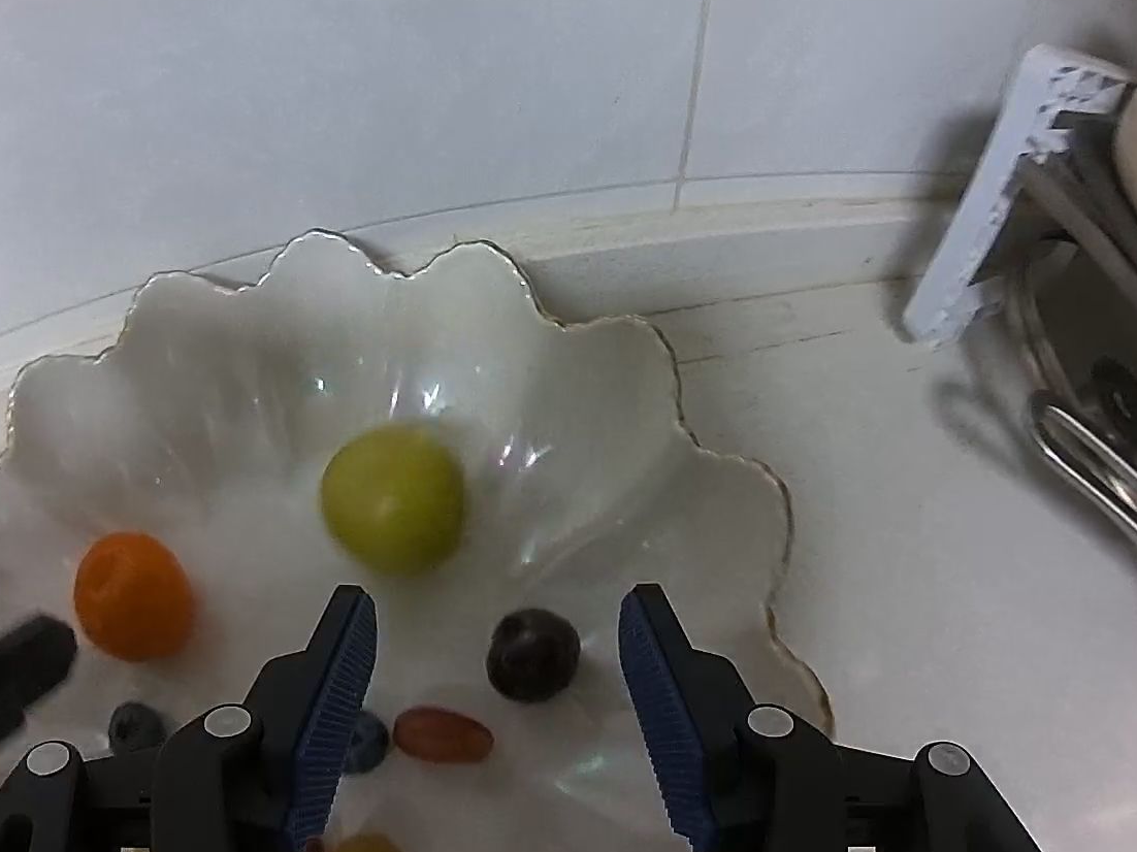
Drag the green fruit at pixel (393, 491) horizontally toward the nearest side edge of the frame. Which of its sides is at the back, right or left?
right
To push the orange fruit at pixel (135, 602) away from the green fruit at pixel (393, 491), should I put my hand on the left or right side of the orange fruit at pixel (135, 602), as seen from the camera?
right
Would it be wrong to say the orange fruit at pixel (135, 602) is in the left half of the picture?
no
